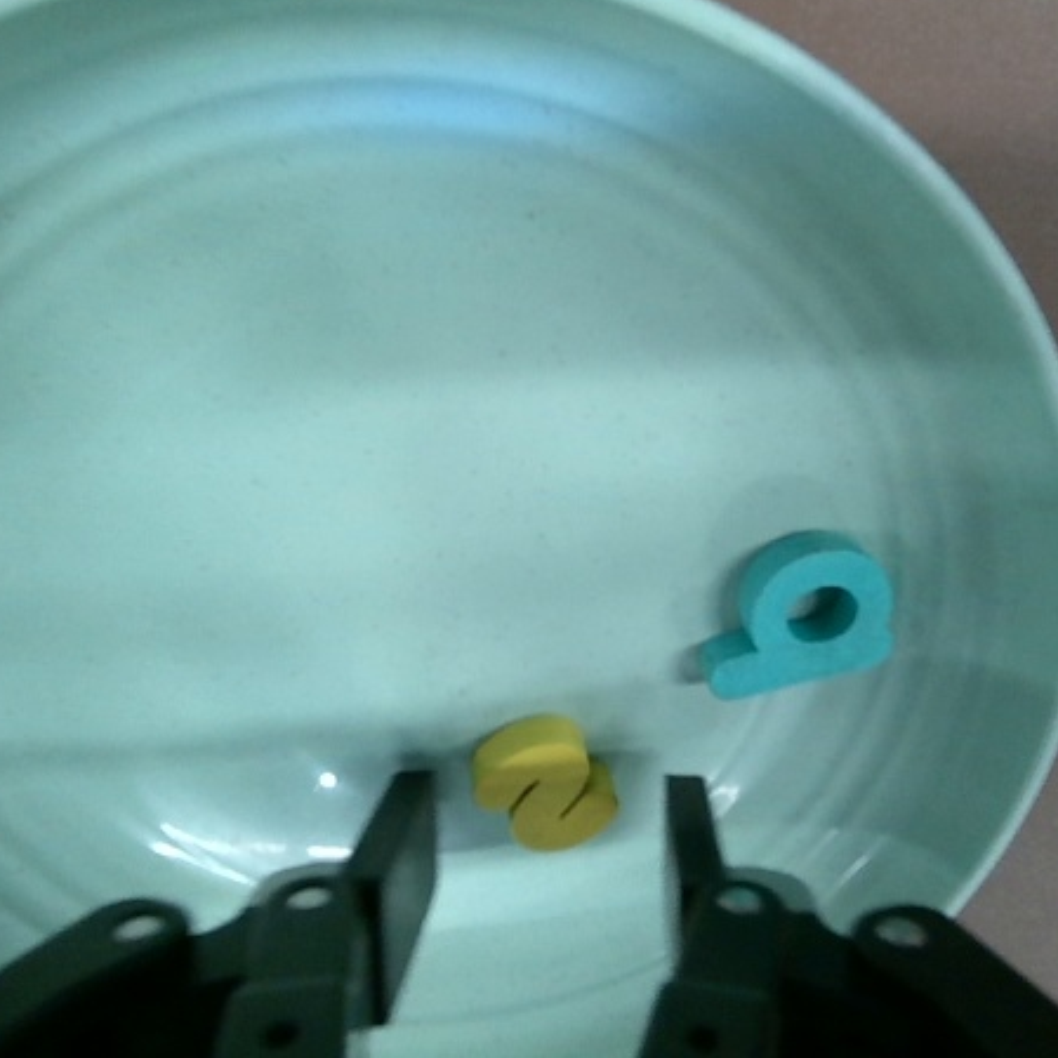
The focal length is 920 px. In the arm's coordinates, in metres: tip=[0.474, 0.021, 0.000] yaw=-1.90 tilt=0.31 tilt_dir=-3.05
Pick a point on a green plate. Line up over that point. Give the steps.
Green plate: at (328, 401)
Spot straight below the gripper: (553, 828)
Error right in the picture ≈ -0.028 m
Error up in the picture ≈ 0.081 m
Picture right, in the arm's axes = (cos(yaw), sin(yaw)) = (cos(-1.90), sin(-1.90)) = (-0.323, -0.946)
Picture up, in the arm's axes = (-sin(yaw), cos(yaw)) = (0.946, -0.323)
Move = error right × picture right + error up × picture up = -0.028 × (-0.323, -0.946) + 0.081 × (0.946, -0.323) = (0.086, 0.000) m
Target = tip + move = (0.474, 0.021) + (0.086, 0.000) = (0.560, 0.021) m
Distance to move = √(0.086² + 0.000²) = 0.086 m
Lined up before moving (within 0.02 m)? 0.086 ≥ 0.02, so no
